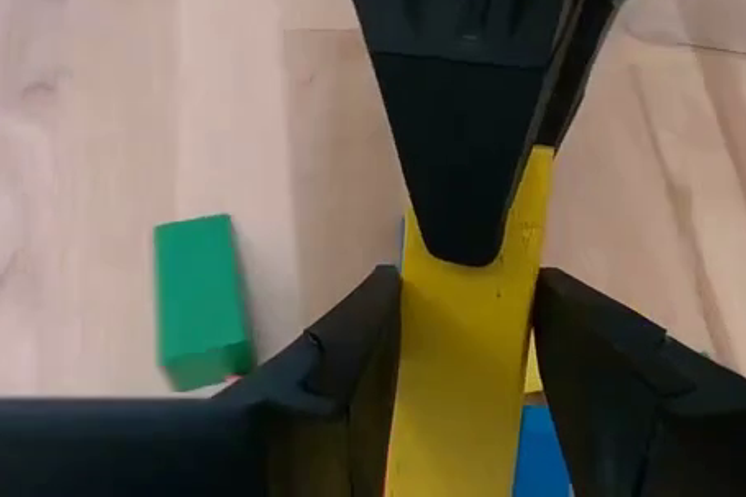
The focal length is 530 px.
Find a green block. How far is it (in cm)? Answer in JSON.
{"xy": [205, 341], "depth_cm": 17.9}
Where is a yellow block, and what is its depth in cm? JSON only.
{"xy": [464, 302], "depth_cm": 9.4}
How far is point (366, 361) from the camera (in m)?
0.069
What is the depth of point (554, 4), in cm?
6.8
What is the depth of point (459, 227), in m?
0.087
